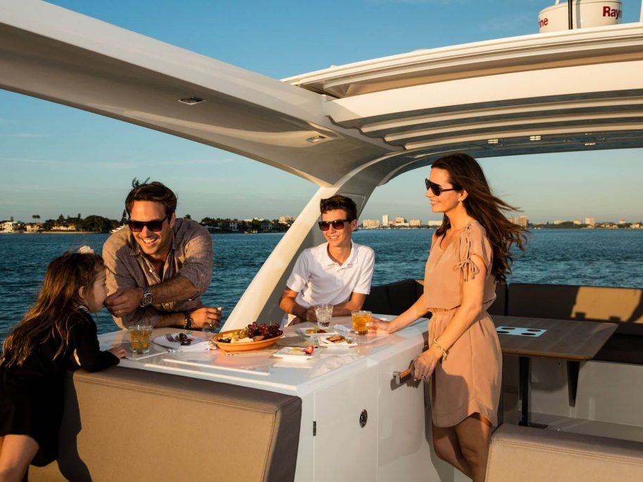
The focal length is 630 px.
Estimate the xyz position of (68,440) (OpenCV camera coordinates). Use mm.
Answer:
(-926, 730, 2316)

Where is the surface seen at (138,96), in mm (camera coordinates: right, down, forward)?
(-948, -751, 3287)

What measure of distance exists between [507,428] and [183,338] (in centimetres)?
145

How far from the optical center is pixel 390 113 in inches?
159

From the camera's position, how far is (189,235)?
11.2 ft

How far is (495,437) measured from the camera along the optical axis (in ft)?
6.04

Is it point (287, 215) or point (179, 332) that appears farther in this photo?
point (287, 215)

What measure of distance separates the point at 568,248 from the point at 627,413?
216 feet

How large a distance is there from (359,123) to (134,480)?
9.54 ft

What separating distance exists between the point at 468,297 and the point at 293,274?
1.55 metres

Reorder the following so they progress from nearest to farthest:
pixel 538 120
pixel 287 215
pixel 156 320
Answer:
pixel 156 320, pixel 538 120, pixel 287 215

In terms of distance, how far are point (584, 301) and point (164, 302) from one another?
4589 mm

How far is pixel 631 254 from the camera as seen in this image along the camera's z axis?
5852cm

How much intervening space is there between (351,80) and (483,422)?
2.17m

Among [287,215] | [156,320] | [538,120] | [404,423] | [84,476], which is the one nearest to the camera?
[84,476]

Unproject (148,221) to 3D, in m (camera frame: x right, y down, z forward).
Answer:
(-0.83, -0.09, 3.03)

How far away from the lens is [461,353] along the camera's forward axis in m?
2.73

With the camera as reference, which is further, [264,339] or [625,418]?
[625,418]

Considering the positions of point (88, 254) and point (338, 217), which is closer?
point (88, 254)

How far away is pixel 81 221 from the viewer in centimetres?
305

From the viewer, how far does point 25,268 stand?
5230 centimetres

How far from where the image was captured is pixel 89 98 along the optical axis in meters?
3.11

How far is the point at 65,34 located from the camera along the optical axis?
249 centimetres
